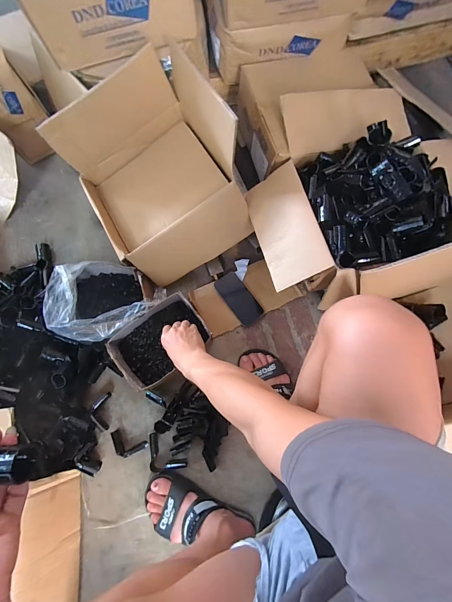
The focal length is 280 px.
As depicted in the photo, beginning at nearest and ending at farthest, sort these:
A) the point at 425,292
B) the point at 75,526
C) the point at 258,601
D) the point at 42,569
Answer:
1. the point at 258,601
2. the point at 42,569
3. the point at 75,526
4. the point at 425,292

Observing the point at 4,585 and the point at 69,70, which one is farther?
the point at 69,70

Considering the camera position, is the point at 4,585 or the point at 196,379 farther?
the point at 196,379

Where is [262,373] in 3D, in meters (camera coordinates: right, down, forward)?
(0.086, 0.172, 0.666)

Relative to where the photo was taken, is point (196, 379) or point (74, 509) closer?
point (196, 379)

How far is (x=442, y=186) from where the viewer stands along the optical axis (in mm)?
572

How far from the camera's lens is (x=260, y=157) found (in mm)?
719

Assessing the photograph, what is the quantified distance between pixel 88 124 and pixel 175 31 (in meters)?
0.271

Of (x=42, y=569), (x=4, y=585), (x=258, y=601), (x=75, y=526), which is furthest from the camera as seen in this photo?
(x=75, y=526)

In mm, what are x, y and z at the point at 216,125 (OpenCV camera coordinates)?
(-19, -349, 559)

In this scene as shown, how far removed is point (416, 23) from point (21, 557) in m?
1.548

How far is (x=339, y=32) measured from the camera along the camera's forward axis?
0.692m

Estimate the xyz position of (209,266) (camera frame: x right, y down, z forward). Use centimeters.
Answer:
(-4.5, -9.5, 76.1)

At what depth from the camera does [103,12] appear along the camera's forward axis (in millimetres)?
544

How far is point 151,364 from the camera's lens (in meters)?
0.669

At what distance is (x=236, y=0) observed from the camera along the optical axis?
585 millimetres

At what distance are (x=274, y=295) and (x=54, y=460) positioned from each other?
638 mm

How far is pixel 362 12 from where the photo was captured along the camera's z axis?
0.679m

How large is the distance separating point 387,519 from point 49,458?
66.7cm

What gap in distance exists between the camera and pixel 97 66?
64.1cm

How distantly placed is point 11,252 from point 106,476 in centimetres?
66.1

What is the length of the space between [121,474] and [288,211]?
27.97 inches

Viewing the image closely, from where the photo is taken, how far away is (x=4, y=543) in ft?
0.809
